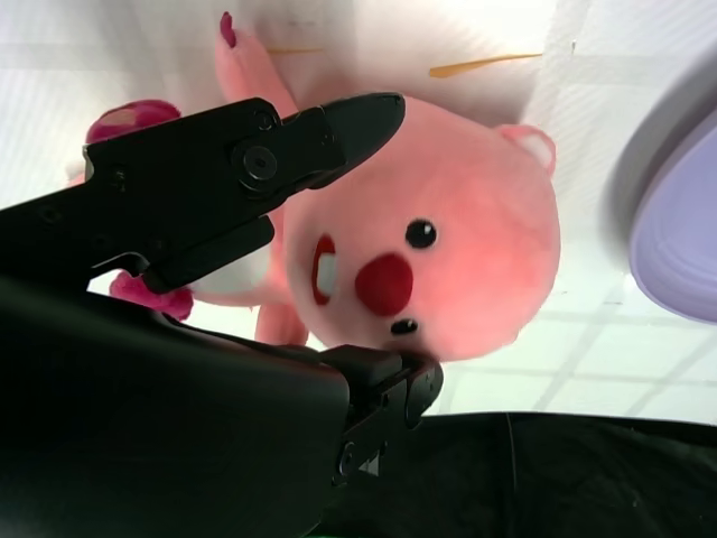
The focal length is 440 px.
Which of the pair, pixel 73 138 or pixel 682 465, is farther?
pixel 682 465

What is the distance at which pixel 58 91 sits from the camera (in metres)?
0.200

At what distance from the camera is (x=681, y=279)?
25.1 cm

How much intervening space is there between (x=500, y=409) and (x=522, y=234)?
12.92 inches

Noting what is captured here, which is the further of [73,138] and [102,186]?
[73,138]

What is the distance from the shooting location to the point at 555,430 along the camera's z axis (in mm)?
827

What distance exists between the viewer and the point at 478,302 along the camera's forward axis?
0.157 metres

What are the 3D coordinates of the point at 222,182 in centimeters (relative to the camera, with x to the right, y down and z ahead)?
(-2.6, -1.7, 8.1)

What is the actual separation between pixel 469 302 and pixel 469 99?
0.294 ft

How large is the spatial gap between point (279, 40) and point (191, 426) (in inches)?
6.32

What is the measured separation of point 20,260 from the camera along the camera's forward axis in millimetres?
61

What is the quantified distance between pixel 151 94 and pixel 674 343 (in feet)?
1.224

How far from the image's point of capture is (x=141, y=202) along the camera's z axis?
0.235 feet

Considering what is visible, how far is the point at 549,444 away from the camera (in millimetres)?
830

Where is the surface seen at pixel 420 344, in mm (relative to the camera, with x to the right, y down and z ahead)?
(22, 27, 167)

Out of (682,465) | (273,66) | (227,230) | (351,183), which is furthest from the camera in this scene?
(682,465)

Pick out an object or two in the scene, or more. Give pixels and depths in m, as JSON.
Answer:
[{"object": "doll", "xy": [448, 224], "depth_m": 0.147}]

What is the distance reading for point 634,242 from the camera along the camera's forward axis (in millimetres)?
214
